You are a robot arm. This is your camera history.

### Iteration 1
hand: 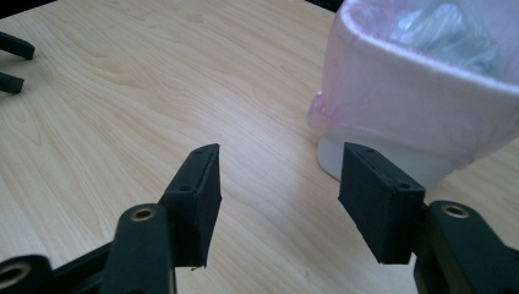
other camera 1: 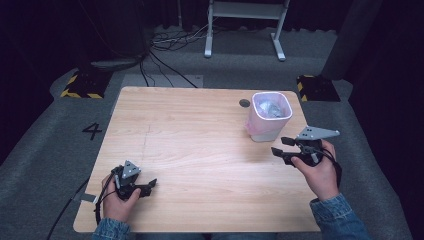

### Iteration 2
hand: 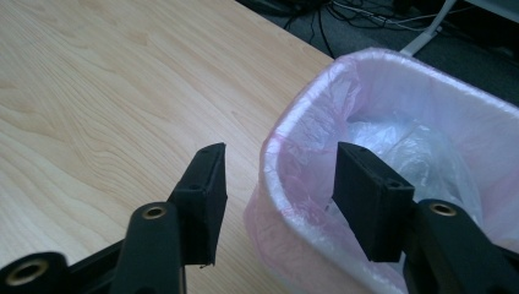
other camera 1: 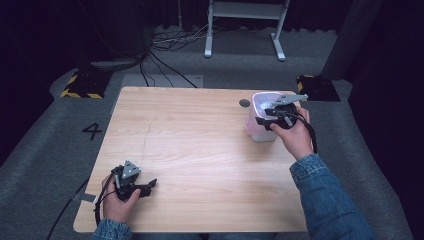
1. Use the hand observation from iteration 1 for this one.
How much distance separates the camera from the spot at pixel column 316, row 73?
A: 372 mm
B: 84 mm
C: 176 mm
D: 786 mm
A
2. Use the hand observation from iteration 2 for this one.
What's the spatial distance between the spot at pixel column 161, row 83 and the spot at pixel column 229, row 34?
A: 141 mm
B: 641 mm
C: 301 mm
A
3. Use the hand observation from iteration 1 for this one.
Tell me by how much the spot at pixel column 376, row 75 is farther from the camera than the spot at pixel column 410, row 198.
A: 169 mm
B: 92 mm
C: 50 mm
B
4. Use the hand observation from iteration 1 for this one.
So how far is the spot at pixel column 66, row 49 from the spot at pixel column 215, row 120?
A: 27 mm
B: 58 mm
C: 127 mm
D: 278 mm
D
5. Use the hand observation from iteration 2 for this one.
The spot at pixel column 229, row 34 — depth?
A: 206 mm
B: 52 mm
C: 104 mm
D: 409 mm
D
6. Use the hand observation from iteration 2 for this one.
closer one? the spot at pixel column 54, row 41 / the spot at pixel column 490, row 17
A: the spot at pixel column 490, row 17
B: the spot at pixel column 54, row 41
B
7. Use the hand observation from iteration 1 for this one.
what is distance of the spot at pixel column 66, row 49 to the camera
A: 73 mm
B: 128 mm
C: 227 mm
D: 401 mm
D
